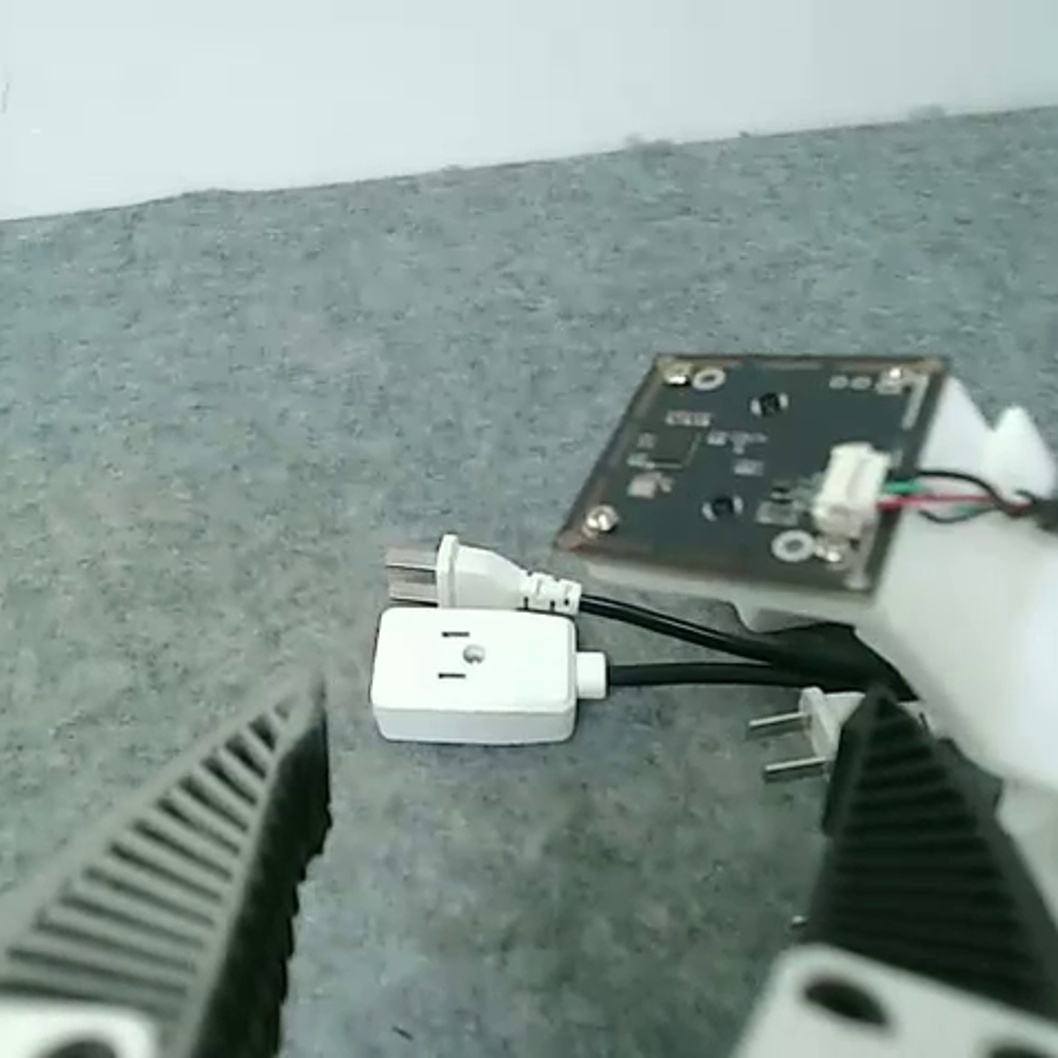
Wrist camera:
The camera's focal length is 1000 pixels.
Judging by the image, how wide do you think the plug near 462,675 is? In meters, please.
Approx. 0.033 m
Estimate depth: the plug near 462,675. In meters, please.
Approx. 0.243 m
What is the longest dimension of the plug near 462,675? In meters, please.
Approx. 0.056 m
